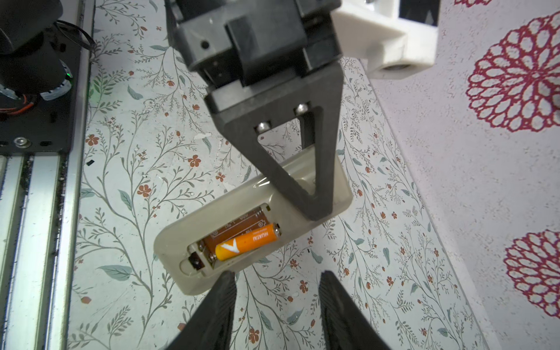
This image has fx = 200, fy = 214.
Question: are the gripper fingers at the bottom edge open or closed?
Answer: they're open

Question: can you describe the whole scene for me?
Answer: a pale, rounded device with an open battery compartment lies on a floral-patterned cloth, with an orange battery inside it. a black and white robot gripper reaches in from the top, and two dark fingertips show at the bottom edge. there are metal rails on the left and a pale pink cloth with red circular patterns on the right.

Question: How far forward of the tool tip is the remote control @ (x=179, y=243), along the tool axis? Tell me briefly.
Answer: About 2.7 cm, forward only.

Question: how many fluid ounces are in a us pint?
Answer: 16 fluid ounces

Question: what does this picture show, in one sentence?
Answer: it shows robot grippers around a pale device with an open battery compartment on a flowery cloth.

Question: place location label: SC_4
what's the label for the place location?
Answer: the place location label is SC_4.

